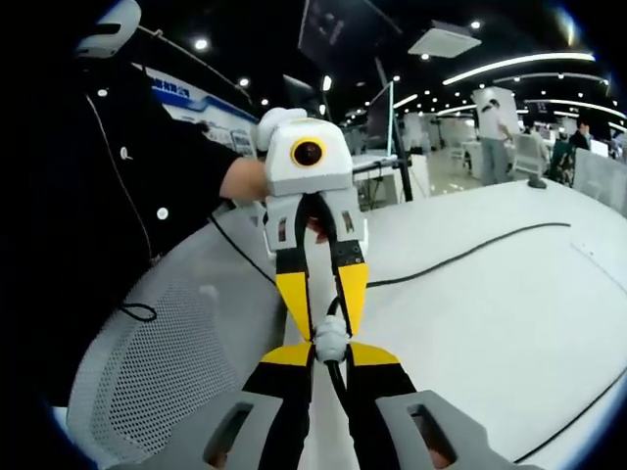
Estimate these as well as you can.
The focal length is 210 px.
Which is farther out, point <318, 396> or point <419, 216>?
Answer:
point <419, 216>
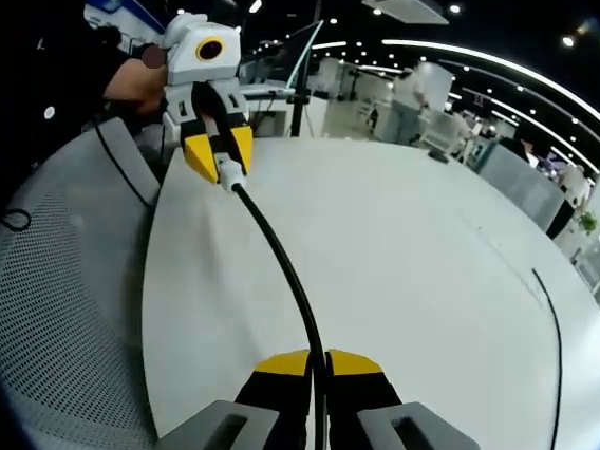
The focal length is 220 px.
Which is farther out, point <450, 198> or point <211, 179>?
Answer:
point <450, 198>
